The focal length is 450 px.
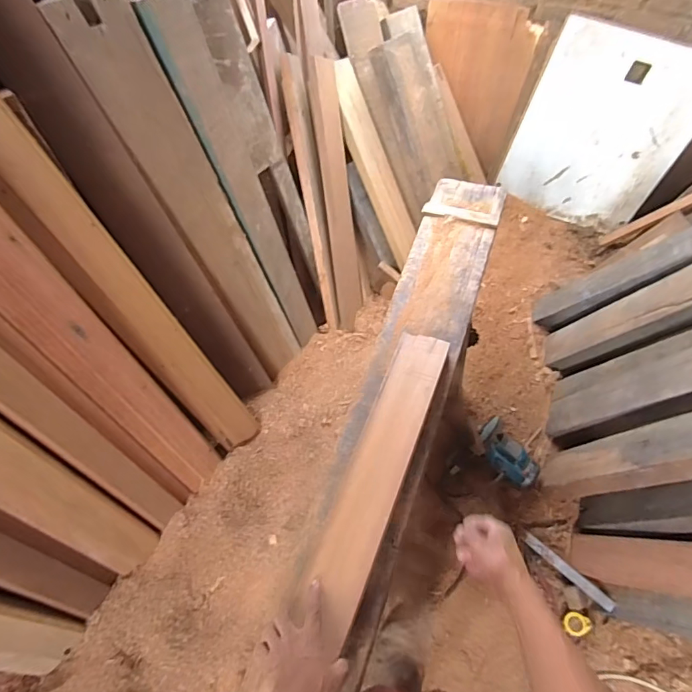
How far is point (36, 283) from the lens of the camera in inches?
29.27

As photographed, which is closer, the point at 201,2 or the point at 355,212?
the point at 201,2

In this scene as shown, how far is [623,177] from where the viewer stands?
65.66 inches

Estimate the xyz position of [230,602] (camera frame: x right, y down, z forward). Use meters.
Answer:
(-0.244, 0.550, 0.986)

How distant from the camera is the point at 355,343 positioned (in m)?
1.482

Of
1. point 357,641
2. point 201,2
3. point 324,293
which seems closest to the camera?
point 357,641

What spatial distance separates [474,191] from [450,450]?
0.759 metres

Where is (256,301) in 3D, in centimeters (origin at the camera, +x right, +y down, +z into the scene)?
(-22.8, -11.6, 118.3)

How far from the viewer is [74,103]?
0.795 m

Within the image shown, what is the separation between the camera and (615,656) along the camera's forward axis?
1.148 m

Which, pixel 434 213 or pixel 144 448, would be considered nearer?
pixel 144 448

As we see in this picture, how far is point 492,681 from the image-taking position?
1.167m

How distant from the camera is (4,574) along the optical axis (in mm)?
825

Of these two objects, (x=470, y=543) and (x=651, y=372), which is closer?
(x=470, y=543)

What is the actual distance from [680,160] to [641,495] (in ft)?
4.196

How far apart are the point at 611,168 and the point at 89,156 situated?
1.706 m

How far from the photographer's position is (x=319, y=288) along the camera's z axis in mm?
1456

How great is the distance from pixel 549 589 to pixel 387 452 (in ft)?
2.575

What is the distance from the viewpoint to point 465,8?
1.522 meters

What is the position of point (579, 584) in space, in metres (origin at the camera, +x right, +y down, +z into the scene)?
(0.619, 0.627, 1.182)

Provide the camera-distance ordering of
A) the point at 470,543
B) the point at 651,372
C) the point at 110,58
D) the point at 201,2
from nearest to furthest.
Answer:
1. the point at 470,543
2. the point at 110,58
3. the point at 201,2
4. the point at 651,372

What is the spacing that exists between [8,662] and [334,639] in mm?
610

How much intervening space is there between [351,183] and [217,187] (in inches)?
23.95
